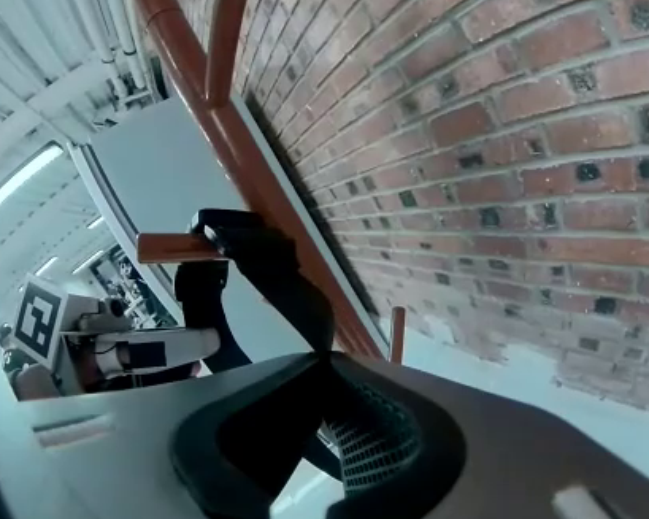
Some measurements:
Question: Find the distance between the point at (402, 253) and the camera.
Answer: 25.7 inches

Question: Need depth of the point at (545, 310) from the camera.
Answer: 14.6 inches

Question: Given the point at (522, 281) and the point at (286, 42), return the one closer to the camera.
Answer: the point at (522, 281)

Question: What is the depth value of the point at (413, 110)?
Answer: 13.9 inches

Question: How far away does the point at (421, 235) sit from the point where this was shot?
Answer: 21.6 inches

